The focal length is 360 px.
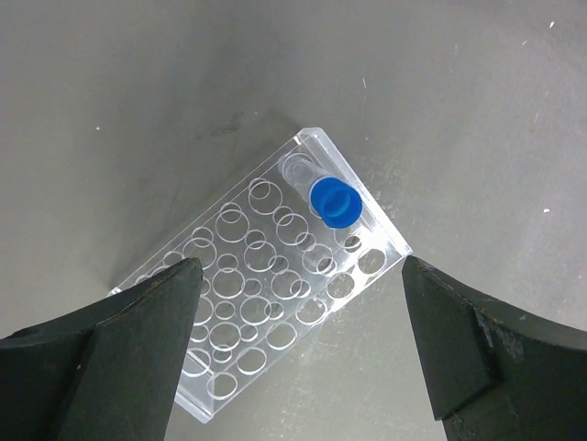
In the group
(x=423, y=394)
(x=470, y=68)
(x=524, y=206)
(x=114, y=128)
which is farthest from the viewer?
(x=423, y=394)

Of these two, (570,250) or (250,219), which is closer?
(250,219)

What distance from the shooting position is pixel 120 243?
17.9cm

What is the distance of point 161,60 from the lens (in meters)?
0.163

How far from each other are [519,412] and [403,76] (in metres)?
0.162

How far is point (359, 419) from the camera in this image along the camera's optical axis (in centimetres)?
23.5

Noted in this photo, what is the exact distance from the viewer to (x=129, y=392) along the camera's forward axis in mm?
89

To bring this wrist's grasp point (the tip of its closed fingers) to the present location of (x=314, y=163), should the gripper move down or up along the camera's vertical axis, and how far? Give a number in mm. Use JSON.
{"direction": "up", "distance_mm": 48}

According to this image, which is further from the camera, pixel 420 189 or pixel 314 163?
pixel 420 189

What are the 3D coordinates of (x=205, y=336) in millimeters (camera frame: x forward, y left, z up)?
(199, 51, -64)

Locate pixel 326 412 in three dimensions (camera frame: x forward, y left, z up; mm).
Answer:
(228, -18, -123)

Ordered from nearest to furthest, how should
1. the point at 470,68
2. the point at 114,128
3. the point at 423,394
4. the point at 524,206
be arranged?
the point at 114,128, the point at 470,68, the point at 524,206, the point at 423,394

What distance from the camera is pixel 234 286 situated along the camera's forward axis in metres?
0.195

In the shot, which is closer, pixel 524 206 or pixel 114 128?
pixel 114 128

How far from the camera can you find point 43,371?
0.198 ft

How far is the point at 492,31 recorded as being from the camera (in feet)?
0.619

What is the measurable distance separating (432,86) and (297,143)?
79 millimetres

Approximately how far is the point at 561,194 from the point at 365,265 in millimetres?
134

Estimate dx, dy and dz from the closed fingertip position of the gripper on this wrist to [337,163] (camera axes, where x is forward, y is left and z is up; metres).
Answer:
(0.040, -0.020, 0.049)

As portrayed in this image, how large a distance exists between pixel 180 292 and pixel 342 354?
129mm

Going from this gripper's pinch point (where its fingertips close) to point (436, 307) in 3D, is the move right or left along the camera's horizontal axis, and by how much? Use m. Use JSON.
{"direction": "right", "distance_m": 0.043}

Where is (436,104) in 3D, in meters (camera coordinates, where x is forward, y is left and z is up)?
(0.192, -0.074, 0.063)

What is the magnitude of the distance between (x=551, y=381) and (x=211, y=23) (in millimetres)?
177

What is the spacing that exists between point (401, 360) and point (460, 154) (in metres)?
0.133

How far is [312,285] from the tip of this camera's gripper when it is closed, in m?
0.058

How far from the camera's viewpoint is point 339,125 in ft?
0.608

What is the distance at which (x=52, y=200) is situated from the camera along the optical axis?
0.168 meters
